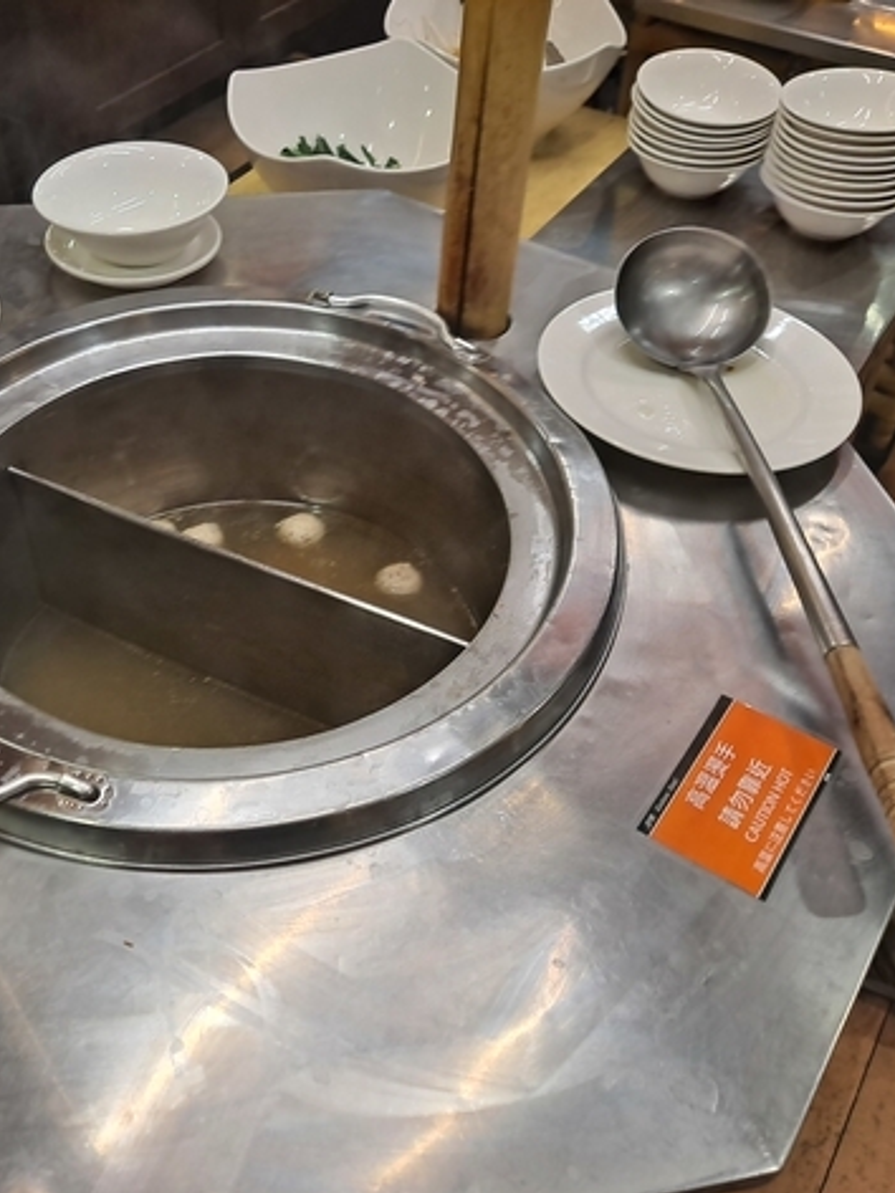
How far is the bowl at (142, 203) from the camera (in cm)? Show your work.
Edges: (32, 191), (227, 191)
Real span ≈ 16.5 cm
Span in pixels = 227 - 32 = 195 px
Focal length ≈ 1120 px
Distance from the camera = focal length × real span / span in pixels = 1120 × 16.5 / 195 = 94.8 cm
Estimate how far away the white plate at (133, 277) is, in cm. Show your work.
Edges: (45, 251), (222, 241)
Real span ≈ 15.4 cm
Span in pixels = √((222 - 45)² + (251 - 241)²) = 177 px
Distance from the camera = focal length × real span / span in pixels = 1120 × 15.4 / 177 = 97.4 cm
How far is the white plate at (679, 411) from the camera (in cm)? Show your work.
Edges: (537, 368), (861, 405)
Real span ≈ 25.0 cm
Span in pixels = √((861 - 537)² + (405 - 368)²) = 326 px
Distance from the camera = focal length × real span / span in pixels = 1120 × 25.0 / 326 = 85.9 cm
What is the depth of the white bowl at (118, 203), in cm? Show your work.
Edges: (32, 191), (227, 191)
Real span ≈ 16.5 cm
Span in pixels = 227 - 32 = 195 px
Distance from the camera = focal length × real span / span in pixels = 1120 × 16.5 / 195 = 94.8 cm
